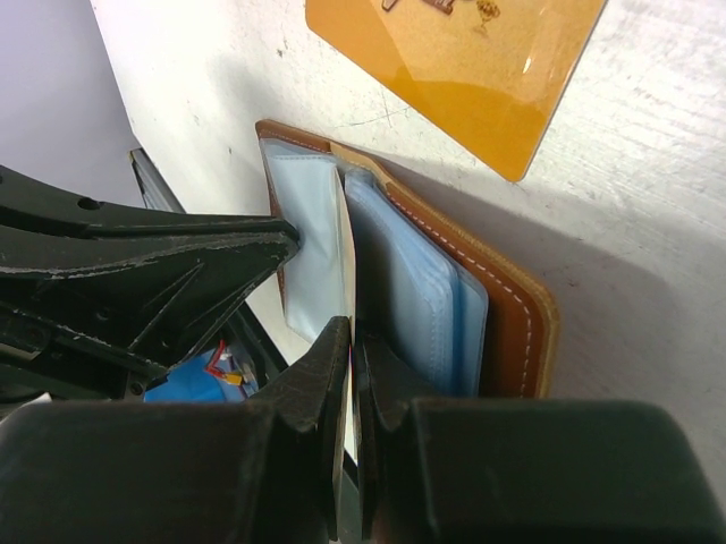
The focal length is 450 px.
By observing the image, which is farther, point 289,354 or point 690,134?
point 289,354

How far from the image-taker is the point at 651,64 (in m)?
0.063

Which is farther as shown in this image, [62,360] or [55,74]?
[55,74]

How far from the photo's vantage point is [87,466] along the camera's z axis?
0.030m

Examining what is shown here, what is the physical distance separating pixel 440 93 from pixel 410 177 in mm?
26

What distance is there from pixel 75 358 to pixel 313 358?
134 millimetres

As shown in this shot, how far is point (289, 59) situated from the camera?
0.488 feet

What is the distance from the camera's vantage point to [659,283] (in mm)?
73

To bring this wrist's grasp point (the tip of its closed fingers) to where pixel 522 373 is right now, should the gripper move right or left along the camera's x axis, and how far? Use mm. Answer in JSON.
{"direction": "right", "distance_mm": 38}

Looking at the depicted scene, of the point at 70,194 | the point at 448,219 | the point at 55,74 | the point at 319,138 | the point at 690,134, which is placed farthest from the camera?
the point at 55,74

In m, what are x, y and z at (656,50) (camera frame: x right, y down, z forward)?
(0.041, -0.031, 0.062)

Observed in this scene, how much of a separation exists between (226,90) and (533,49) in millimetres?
171

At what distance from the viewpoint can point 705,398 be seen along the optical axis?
7.4 centimetres

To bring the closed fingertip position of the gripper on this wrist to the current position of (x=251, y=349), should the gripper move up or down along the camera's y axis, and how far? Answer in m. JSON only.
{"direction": "down", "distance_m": 0.049}

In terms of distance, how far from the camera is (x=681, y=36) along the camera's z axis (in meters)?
0.059

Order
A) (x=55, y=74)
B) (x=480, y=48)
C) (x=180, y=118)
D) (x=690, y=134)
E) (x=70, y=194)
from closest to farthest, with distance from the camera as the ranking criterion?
(x=690, y=134), (x=480, y=48), (x=70, y=194), (x=180, y=118), (x=55, y=74)

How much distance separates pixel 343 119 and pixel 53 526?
0.125m

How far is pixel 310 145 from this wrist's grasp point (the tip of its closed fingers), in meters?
0.066

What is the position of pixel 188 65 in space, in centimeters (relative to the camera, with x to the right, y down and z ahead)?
(-9.5, -11.4, 24.5)

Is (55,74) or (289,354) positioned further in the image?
(55,74)

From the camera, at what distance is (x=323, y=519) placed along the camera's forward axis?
0.070 metres

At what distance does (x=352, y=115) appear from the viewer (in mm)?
131

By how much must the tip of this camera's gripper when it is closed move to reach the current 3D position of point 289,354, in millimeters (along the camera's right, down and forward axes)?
(-46, 39, 158)

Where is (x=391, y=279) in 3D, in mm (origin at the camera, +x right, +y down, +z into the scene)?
(9, 2, 126)

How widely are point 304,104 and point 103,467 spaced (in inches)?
5.55

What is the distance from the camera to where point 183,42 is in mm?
238
